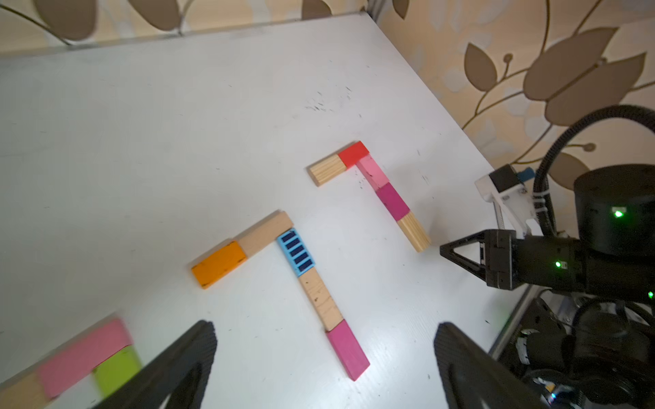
State the lateral offset of the ribbed end block at (412, 230) with respect to the gripper tips. Reply in plain English. Answer: It's 14.5 cm right.
How far ahead along the tool axis is the dark magenta block at (391, 202) from the TCP? Reply in plain English. Answer: Around 29.0 cm to go.
How far left or right of the fingertips is the long wood block at (321, 301)? Reply in plain English. Answer: Roughly 0.7 cm left for the long wood block at (321, 301).
Report the distance the ribbed wood block at (326, 170) lies ahead of the fingertips along the gripper's heading. Reply in plain English. Answer: Approximately 29.4 cm.
Which lies nearer to the arm's fingertips, the blue striped block at (296, 253) or the pink block at (372, 173)? Reply in plain English. Answer: Looks like the blue striped block.
Would a 60 cm advance of the TCP along its approach vector fall short of the ribbed end block at (412, 230)? Answer: no
